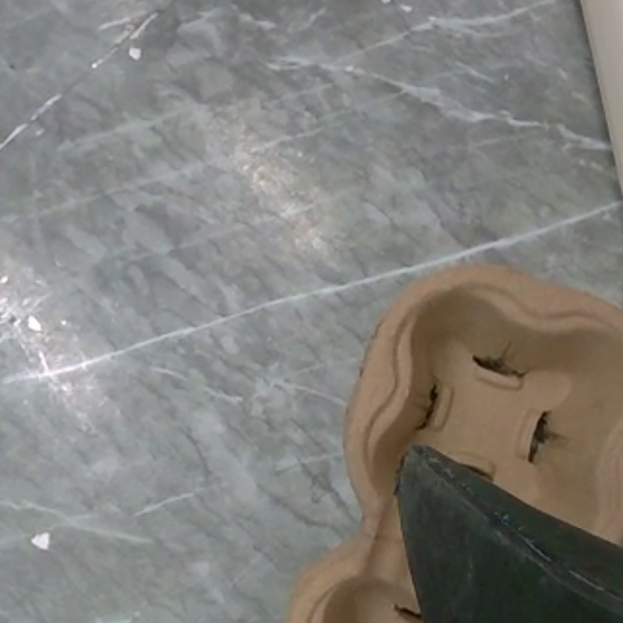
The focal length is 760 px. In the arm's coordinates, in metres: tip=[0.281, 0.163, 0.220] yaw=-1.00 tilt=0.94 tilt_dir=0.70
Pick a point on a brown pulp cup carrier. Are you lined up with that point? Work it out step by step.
Brown pulp cup carrier: at (498, 368)
Going straight down, the gripper lands at: (281, 432)
Error right in the image ≈ 0.092 m
Error up in the image ≈ 0.027 m
Image right, in the arm's axes = (cos(yaw), sin(yaw)) = (cos(-1.00), sin(-1.00)) = (0.540, -0.841)
Image up, in the arm's axes = (-sin(yaw), cos(yaw)) = (0.841, 0.540)
Move = error right × image right + error up × image up = 0.092 × (0.540, -0.841) + 0.027 × (0.841, 0.540) = (0.072, -0.063) m
Goal = tip + move = (0.281, 0.163) + (0.072, -0.063) = (0.353, 0.100) m
Length of the move = √(0.072² + (-0.063)²) = 0.096 m
Lined up (within 0.02 m)? 0.096 ≥ 0.02, so no
